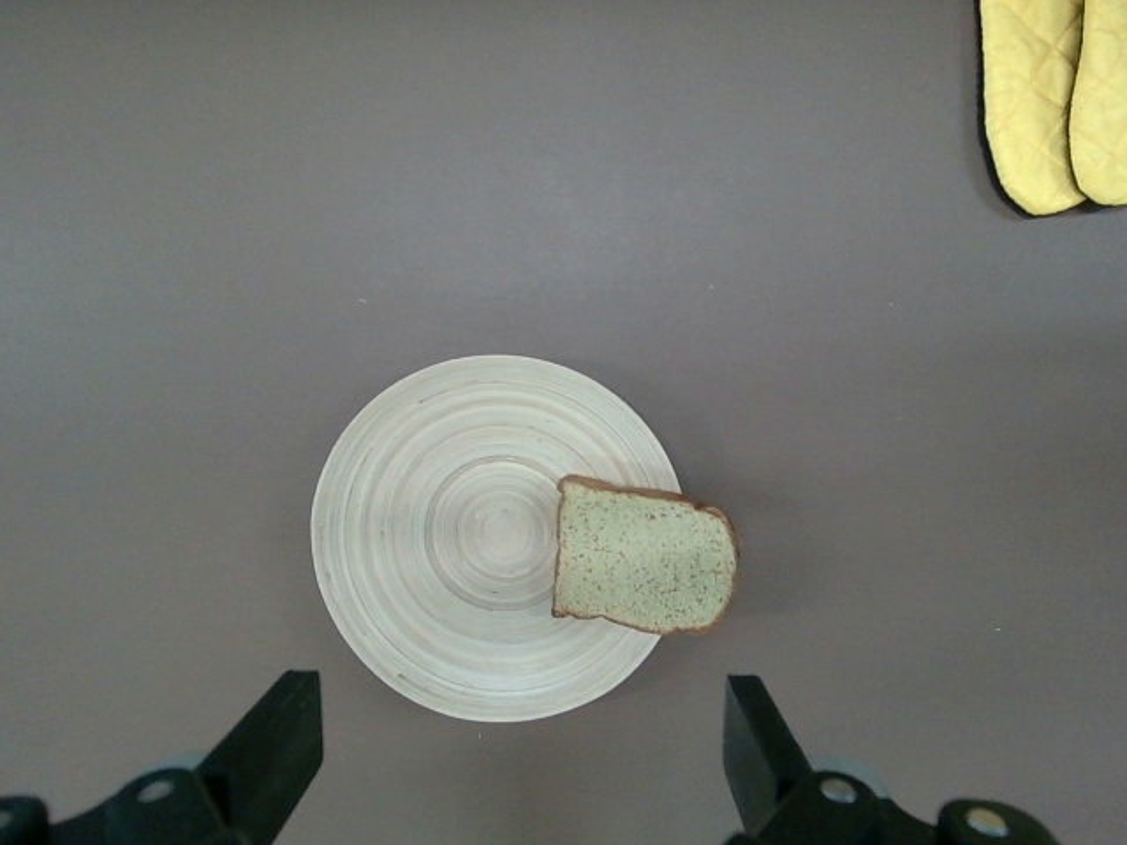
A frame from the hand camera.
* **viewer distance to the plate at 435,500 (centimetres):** 56.2
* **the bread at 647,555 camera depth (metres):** 0.522
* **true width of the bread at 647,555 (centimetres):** 13.7
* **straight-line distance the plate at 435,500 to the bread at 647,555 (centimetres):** 17.8
